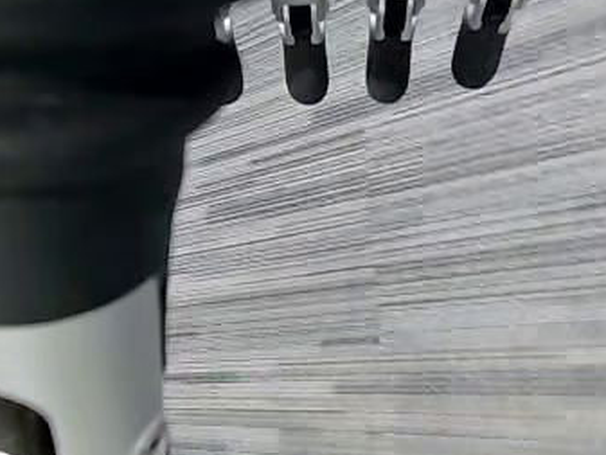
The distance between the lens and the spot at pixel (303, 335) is 765 mm.
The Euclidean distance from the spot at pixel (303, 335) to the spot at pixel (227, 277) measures 158 mm.
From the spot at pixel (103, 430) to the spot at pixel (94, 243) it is 30 mm.
